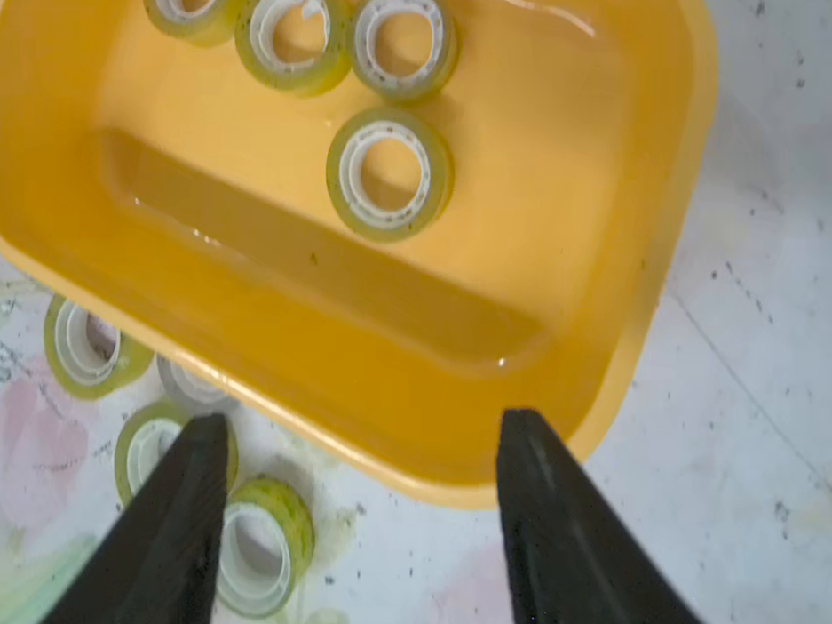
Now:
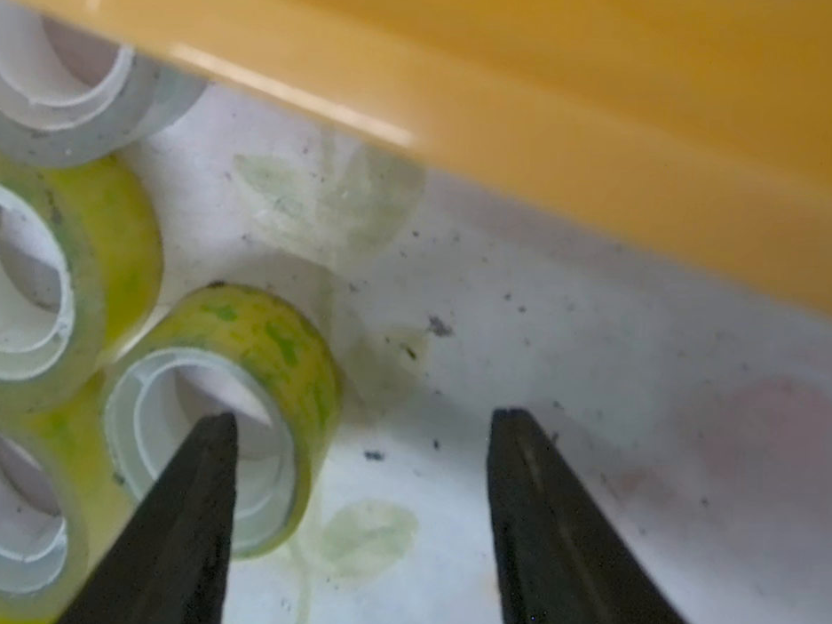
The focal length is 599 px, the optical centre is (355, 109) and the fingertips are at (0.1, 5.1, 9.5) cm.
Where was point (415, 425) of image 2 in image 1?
[349, 563]
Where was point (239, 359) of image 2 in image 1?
[269, 512]
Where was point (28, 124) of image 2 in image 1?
[194, 398]
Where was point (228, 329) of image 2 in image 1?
[265, 497]
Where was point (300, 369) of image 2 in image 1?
[295, 521]
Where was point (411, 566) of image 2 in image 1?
out of view
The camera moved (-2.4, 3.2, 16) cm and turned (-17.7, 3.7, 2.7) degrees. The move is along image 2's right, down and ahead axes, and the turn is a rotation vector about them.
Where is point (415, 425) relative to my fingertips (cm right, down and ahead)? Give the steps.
Match in image 1: (349, 563)
Lens distortion: small, but non-square pixels can throw off triangulation
Estimated depth ≈ 11.1 cm
Right of the camera ≈ 1.1 cm
Down from the camera ≈ 5.5 cm
From the fingertips = (right, down, depth) − fingertips = (1.1, 5.5, 11.1) − (0.1, 5.1, 9.5) = (1.0, 0.4, 1.6) cm
Between the fingers? maybe
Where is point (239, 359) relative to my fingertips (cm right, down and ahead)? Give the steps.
Match in image 1: (269, 512)
Lens distortion: small, but non-square pixels can throw off triangulation
Estimated depth ≈ 9.6 cm
Right of the camera ≈ -1.9 cm
Down from the camera ≈ 3.7 cm
From the fingertips = (right, down, depth) − fingertips = (-1.9, 3.7, 9.6) − (0.1, 5.1, 9.5) = (-2.0, -1.4, 0.1) cm
Between the fingers? maybe
